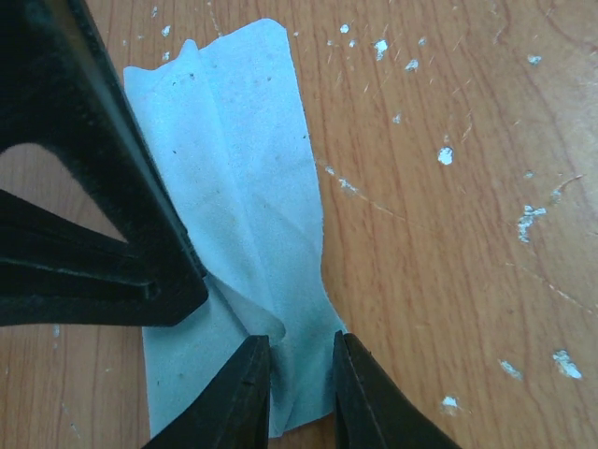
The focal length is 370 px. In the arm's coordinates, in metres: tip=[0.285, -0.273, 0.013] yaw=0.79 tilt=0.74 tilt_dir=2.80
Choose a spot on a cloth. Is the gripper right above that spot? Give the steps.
Cloth: pixel (219, 111)
Where the gripper would land: (307, 357)
Error right in the picture ≈ -0.033 m
Error up in the picture ≈ 0.080 m
Picture right, in the arm's axes = (cos(yaw), sin(yaw)) = (cos(0.79), sin(0.79)) = (0.704, 0.710)
Picture up, in the arm's axes = (-sin(yaw), cos(yaw)) = (-0.710, 0.704)
Move = error right × picture right + error up × picture up = -0.033 × (0.704, 0.710) + 0.080 × (-0.710, 0.704) = (-0.080, 0.033) m
New position = tip + move = (0.285, -0.273) + (-0.080, 0.033) = (0.205, -0.240) m
Length of the move = √((-0.080)² + 0.033²) = 0.087 m
Lined up (within 0.02 m)? 0.087 ≥ 0.02, so no
